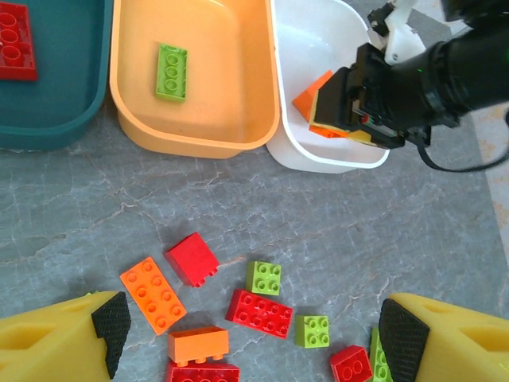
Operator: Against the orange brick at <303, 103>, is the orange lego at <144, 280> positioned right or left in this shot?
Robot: left
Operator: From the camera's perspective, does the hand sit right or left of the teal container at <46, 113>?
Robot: right
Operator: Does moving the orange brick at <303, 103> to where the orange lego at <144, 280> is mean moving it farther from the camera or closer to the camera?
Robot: closer
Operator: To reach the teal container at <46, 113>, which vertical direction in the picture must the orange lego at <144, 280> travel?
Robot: up
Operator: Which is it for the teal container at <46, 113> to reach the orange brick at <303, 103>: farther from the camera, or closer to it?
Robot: farther
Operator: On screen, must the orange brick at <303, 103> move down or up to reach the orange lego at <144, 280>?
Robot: down
